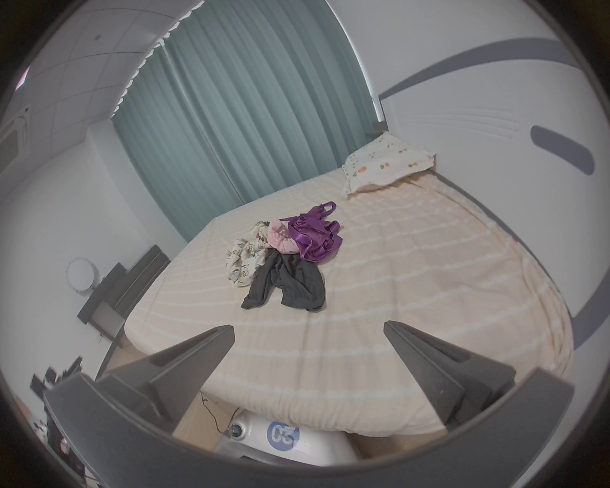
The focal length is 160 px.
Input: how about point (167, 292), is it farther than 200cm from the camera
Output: no
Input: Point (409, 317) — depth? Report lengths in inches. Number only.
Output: 10.3
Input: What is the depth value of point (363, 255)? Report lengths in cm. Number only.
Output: 44.1
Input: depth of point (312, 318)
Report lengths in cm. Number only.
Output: 35.5
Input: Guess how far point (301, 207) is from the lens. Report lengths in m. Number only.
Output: 0.890
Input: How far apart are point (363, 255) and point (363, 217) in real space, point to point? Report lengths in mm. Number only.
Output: 198
